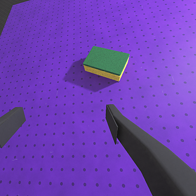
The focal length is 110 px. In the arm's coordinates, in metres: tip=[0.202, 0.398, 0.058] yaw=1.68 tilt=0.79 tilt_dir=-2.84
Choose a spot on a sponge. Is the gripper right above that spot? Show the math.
Sponge: at (106, 62)
Going straight down, the gripper lands at: (88, 127)
Gap right in the picture ≈ 0.056 m
Gap up in the picture ≈ 0.145 m
Picture right, in the arm's axes = (cos(yaw), sin(yaw)) = (cos(1.68), sin(1.68)) = (-0.109, 0.994)
Picture up, in the arm's axes = (-sin(yaw), cos(yaw)) = (-0.994, -0.109)
Move = gap right × picture right + gap up × picture up = 0.056 × (-0.109, 0.994) + 0.145 × (-0.994, -0.109) = (-0.150, 0.040) m
Goal = tip + move = (0.202, 0.398) + (-0.150, 0.040) = (0.052, 0.438) m
Length of the move = √((-0.150)² + 0.040²) = 0.155 m
Lined up (within 0.02 m)? 0.155 ≥ 0.02, so no
